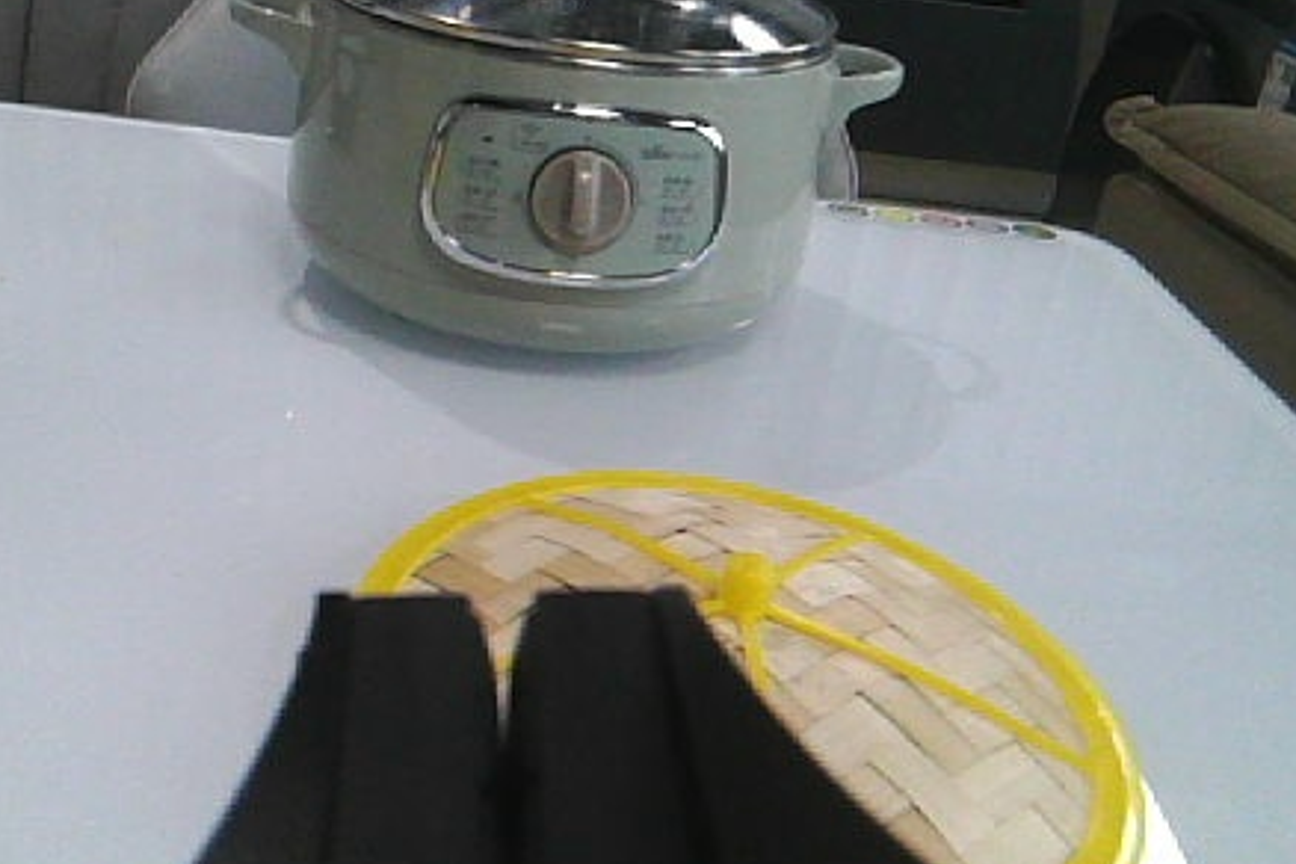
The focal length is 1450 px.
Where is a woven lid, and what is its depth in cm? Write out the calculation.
Location: (906, 673)
Opposite edges: (482, 496), (1140, 827)
Size in pixels = √((1140 - 482)² + (827 - 496)²) = 737 px
Actual size ≈ 21.0 cm
Distance from the camera = focal length × actual size / size in pixels = 1450 × 21.0 / 737 = 41.3 cm
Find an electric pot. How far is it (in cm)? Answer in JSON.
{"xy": [566, 131], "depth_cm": 56.2}
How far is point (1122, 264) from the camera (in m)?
0.851
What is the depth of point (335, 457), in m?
0.537
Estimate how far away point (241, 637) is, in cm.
43.2
